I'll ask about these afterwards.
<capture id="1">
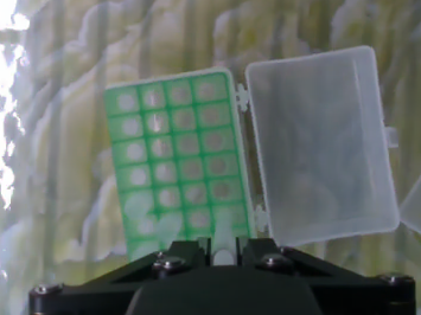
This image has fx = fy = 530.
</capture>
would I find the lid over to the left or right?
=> right
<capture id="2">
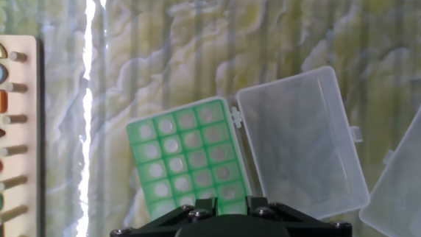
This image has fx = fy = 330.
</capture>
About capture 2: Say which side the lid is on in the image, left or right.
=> right
